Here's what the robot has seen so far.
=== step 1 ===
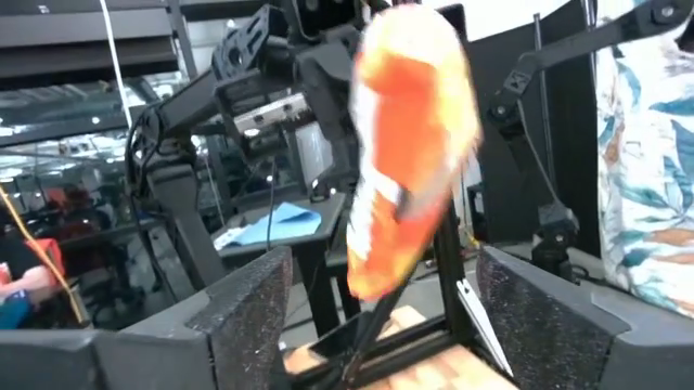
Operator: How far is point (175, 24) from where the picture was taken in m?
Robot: 2.81 m
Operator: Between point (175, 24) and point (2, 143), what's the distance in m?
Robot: 1.60 m
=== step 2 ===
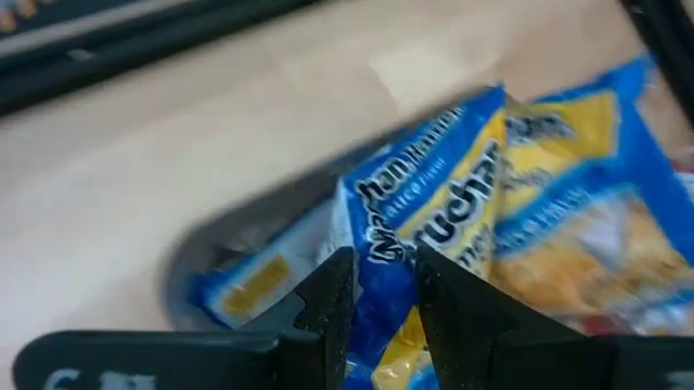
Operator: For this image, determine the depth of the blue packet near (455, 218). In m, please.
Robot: 0.13 m
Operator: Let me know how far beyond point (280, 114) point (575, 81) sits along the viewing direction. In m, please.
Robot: 0.12 m
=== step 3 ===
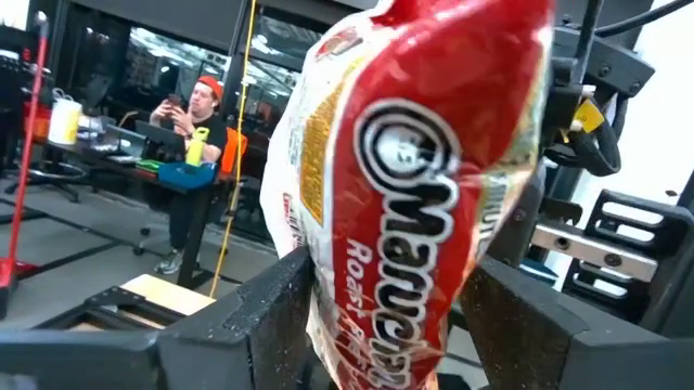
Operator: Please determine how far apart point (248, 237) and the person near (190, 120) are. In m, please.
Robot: 1.47 m
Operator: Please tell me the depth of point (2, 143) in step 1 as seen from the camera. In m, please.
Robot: 2.68 m
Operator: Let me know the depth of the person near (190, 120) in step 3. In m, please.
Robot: 2.18 m
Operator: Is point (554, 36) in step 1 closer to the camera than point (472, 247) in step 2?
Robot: no
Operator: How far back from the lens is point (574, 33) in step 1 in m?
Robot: 2.13 m
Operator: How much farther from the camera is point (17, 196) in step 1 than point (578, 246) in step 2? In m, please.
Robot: 2.55 m
